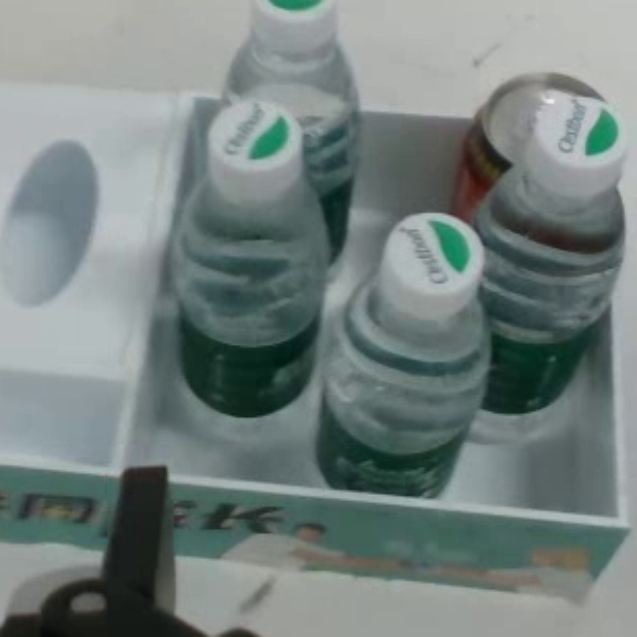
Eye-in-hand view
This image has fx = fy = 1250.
Suppose the picture is drawn on a screen starting at its bottom row. Which shows up first, the can at 499,129 or the bottle at 408,360? the bottle
With a gradient filter shading the upper part of the frame, which of the bottle at 408,360 or the can at 499,129 receives heavier shading? the can
If you were aiming the camera, would you swing it right or left to put the can at 499,129 dead centre? right
The can at 499,129 would vanish from the frame earliest under a pan in which direction, right or left? left
To set a sponge in the same half of the image as the part of the box at 25,375, should the robot put it in the left or right half? left
